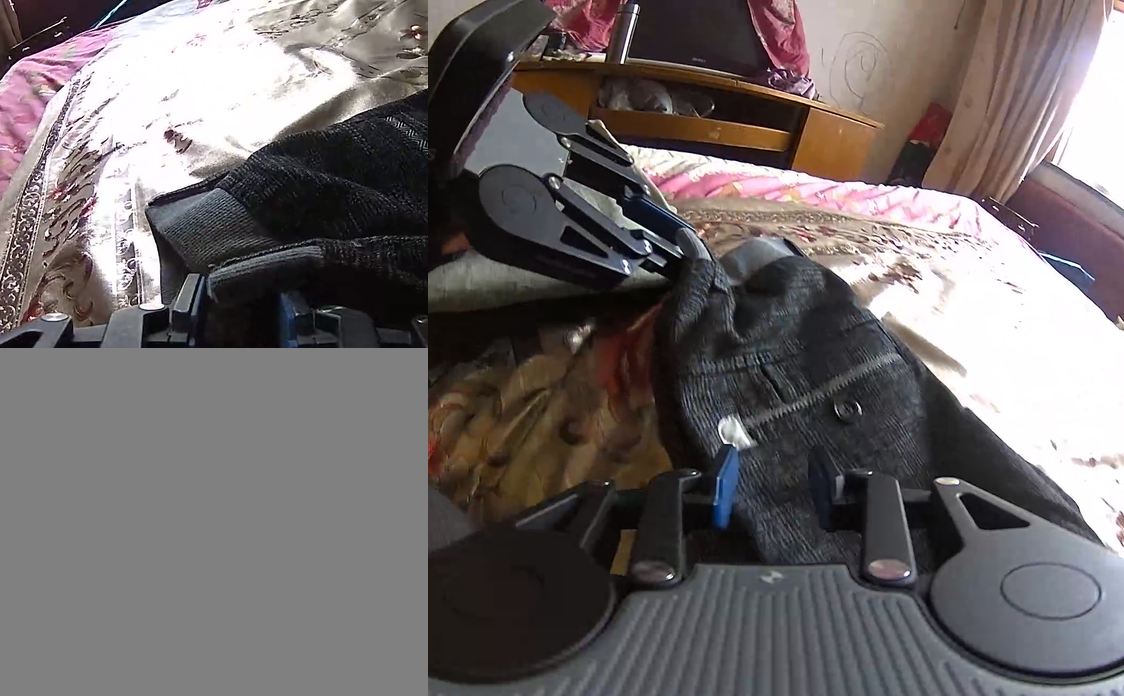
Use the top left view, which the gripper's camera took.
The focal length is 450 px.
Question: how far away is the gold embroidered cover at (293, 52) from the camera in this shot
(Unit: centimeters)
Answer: 51.4

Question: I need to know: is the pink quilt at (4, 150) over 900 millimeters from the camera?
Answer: No

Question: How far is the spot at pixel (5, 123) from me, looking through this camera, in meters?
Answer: 0.795

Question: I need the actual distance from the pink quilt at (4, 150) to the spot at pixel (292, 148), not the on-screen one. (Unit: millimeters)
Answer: 582

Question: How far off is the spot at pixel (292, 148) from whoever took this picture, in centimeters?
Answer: 21.7

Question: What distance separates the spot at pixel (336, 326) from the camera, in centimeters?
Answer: 9.3

